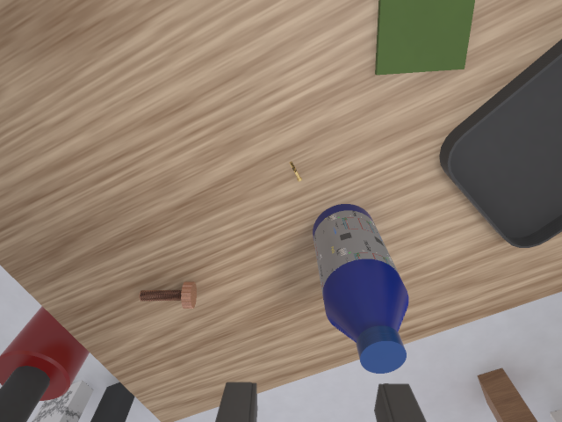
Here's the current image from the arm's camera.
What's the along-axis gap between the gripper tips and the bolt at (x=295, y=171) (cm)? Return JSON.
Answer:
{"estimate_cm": 25.5}
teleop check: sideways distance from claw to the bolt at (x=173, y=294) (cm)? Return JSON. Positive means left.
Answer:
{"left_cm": 12.8}
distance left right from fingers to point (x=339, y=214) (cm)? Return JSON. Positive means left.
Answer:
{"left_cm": -4.4}
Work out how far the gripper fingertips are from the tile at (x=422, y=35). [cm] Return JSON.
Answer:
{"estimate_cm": 28.6}
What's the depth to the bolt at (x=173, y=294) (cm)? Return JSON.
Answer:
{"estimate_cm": 39.2}
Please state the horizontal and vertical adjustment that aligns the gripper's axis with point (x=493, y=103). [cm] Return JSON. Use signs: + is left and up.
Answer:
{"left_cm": -16.9, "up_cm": 4.0}
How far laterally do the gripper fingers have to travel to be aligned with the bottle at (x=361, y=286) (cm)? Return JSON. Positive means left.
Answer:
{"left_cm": -4.6}
